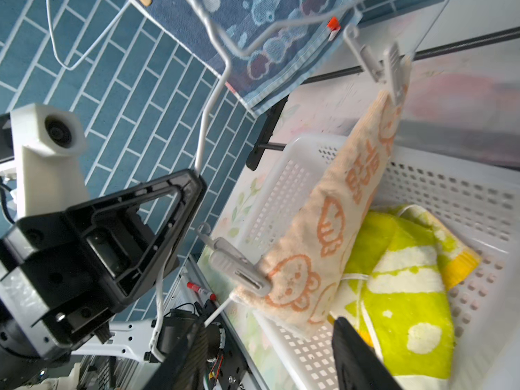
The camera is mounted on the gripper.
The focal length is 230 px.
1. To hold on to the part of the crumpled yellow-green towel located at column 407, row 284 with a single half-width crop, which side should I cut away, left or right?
Left
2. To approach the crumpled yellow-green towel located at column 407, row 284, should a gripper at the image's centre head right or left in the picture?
Right
